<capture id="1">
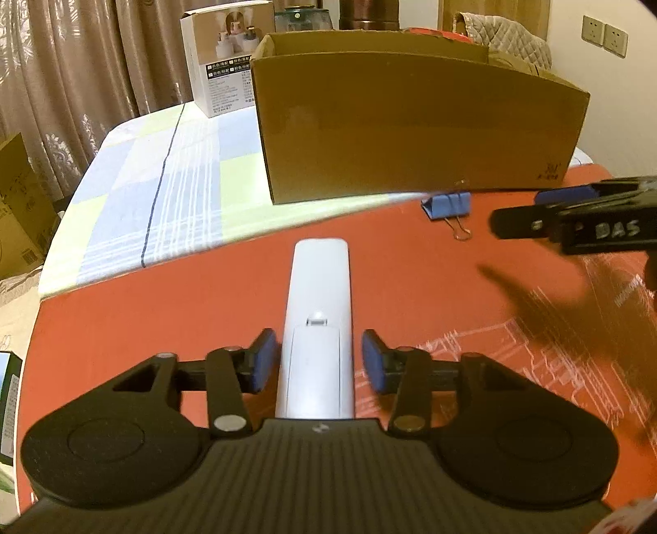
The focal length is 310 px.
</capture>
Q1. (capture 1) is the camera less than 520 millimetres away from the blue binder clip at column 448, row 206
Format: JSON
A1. {"answer": true}

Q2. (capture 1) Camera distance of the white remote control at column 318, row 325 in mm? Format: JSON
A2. {"answer_mm": 164}

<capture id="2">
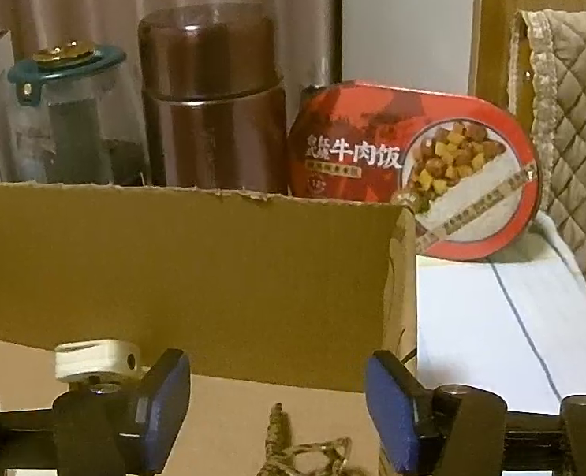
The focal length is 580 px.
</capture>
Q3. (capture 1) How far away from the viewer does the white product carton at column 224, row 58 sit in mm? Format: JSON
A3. {"answer_mm": 383}

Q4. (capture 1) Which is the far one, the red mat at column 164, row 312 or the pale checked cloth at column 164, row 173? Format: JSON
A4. {"answer": "pale checked cloth"}

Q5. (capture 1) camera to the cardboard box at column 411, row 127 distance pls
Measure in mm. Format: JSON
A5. {"answer_mm": 224}

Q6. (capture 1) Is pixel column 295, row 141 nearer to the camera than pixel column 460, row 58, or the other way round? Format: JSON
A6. {"answer": "pixel column 295, row 141"}

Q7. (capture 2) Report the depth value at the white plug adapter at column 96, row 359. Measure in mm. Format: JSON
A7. {"answer_mm": 319}

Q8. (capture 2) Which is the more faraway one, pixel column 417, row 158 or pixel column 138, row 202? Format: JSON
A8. {"answer": "pixel column 417, row 158"}

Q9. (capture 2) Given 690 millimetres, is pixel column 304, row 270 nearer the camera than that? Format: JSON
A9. {"answer": true}

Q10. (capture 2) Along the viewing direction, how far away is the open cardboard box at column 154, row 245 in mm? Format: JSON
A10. {"answer_mm": 318}

